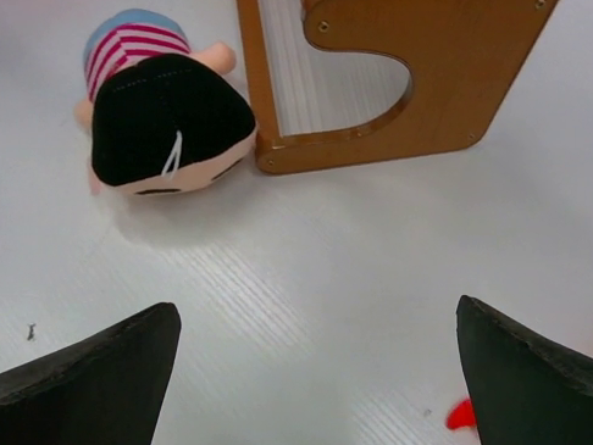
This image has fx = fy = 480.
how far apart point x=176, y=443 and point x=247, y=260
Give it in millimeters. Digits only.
138
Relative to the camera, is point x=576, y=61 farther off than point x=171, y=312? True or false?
true
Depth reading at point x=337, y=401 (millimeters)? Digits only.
330
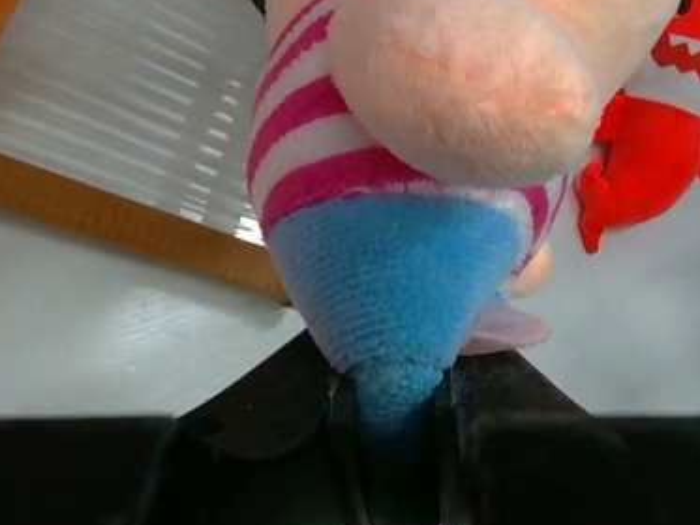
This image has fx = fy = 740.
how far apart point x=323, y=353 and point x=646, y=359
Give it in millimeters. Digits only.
461
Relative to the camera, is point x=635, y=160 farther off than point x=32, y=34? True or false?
true
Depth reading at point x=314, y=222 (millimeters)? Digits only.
101
